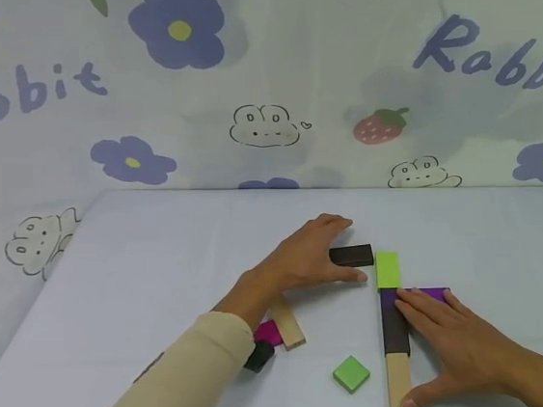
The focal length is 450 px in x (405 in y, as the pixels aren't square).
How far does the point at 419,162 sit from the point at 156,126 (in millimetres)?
377

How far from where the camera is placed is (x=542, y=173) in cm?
64.0

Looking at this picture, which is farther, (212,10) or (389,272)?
(389,272)

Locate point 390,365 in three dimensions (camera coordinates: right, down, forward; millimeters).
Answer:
(136, 206, 517)

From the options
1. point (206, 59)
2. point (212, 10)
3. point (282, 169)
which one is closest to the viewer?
point (212, 10)

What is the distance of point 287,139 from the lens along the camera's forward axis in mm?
630

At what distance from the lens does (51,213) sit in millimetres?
687

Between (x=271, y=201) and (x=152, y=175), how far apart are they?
7.30 inches

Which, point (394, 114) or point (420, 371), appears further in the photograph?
point (394, 114)

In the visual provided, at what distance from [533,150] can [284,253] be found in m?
0.398

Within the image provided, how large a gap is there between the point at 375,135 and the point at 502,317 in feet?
1.000

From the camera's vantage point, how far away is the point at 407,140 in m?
0.609

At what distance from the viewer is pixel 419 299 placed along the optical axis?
1.715ft

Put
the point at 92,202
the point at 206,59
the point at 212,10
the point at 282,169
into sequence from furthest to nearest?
1. the point at 92,202
2. the point at 282,169
3. the point at 206,59
4. the point at 212,10

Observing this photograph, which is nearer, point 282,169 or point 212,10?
point 212,10

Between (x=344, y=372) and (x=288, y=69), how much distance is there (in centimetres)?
38.7

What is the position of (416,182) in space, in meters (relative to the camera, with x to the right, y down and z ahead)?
(0.230, -0.037, 0.691)

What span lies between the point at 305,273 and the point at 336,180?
23.7 centimetres

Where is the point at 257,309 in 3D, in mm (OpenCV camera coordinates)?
(-13, 122, 492)

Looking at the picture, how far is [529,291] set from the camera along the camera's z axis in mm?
527

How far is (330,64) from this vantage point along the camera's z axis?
508 millimetres

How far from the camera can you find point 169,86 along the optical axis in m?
0.575

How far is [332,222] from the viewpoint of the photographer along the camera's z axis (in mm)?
603
